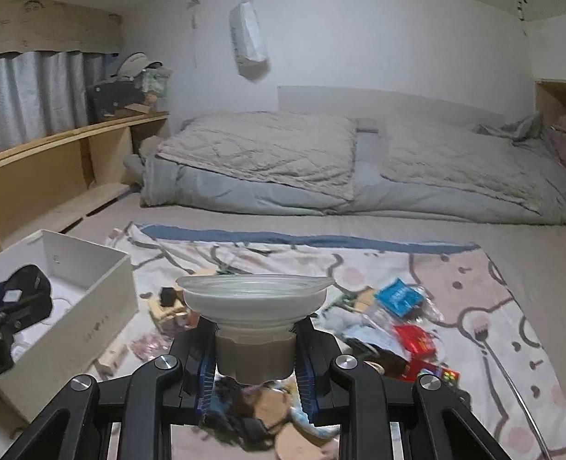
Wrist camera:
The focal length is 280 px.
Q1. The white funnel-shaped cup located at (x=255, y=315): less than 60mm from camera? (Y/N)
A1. N

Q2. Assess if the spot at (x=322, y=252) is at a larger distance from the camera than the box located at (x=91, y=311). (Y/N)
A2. Y

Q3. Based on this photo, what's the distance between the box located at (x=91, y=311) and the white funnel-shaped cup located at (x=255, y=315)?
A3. 352mm

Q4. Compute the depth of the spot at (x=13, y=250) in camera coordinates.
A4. 354mm

